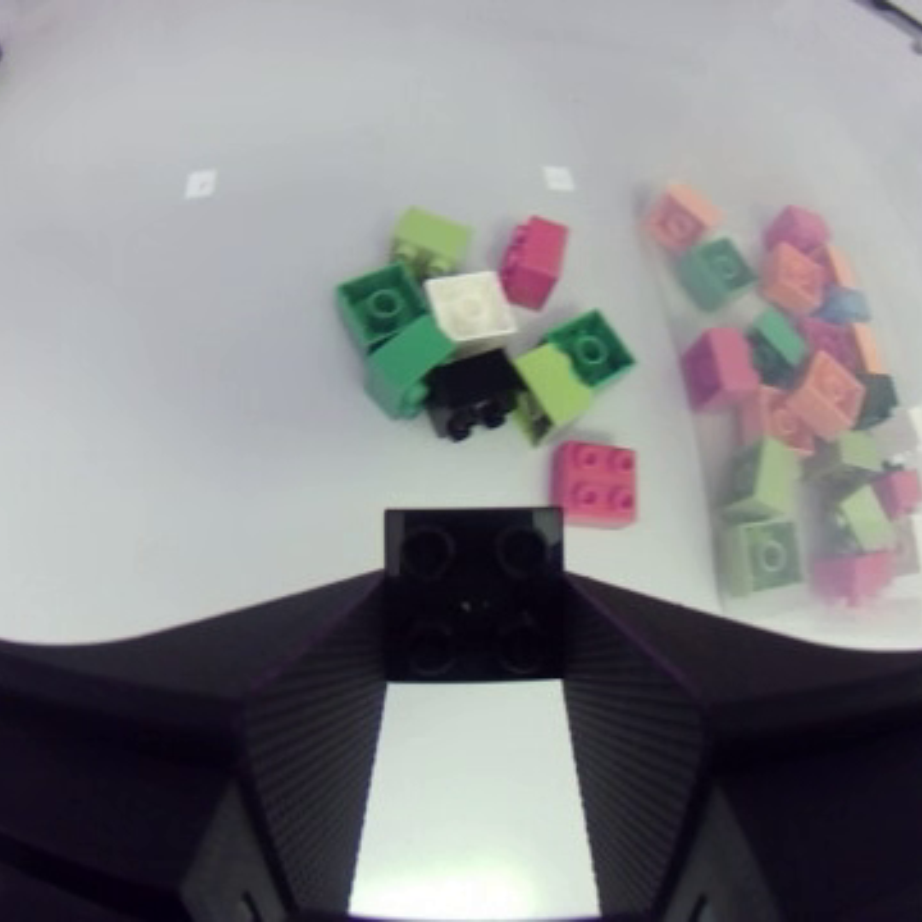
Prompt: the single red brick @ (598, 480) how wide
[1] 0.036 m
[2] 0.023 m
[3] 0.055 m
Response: [1]

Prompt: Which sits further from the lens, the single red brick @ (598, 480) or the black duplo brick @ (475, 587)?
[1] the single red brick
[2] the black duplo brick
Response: [1]

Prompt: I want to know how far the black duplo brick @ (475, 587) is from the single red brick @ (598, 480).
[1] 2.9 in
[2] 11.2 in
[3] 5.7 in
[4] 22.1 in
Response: [3]

